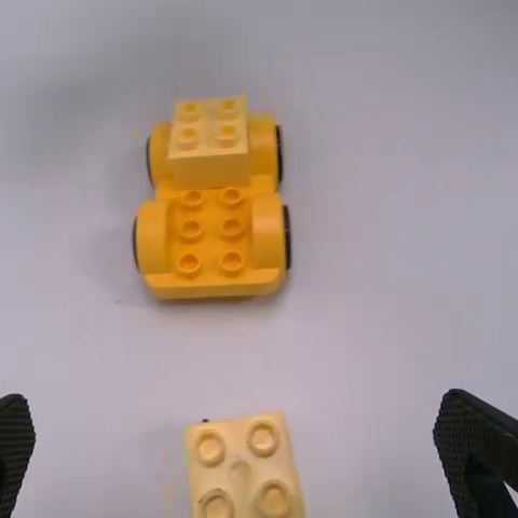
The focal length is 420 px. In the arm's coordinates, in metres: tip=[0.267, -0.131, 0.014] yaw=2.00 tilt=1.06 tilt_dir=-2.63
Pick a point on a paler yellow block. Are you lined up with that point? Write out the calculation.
Paler yellow block: at (242, 472)
Where the gripper would land, going straight down: (252, 445)
Offset right in the image ≈ -0.003 m
Offset up in the image ≈ -0.007 m
Image right, in the arm's axes = (cos(yaw), sin(yaw)) = (cos(2.00), sin(2.00)) = (-0.416, 0.909)
Image up, in the arm's axes = (-sin(yaw), cos(yaw)) = (-0.909, -0.416)
Move = offset right × image right + offset up × image up = -0.003 × (-0.416, 0.909) + (-0.007) × (-0.909, -0.416) = (0.008, 0.000) m
New position = tip + move = (0.267, -0.131) + (0.008, 0.000) = (0.275, -0.131) m
Distance to move = √(0.008² + 0.000²) = 0.008 m
Lined up (within 0.02 m)? 0.008 < 0.02, so yes
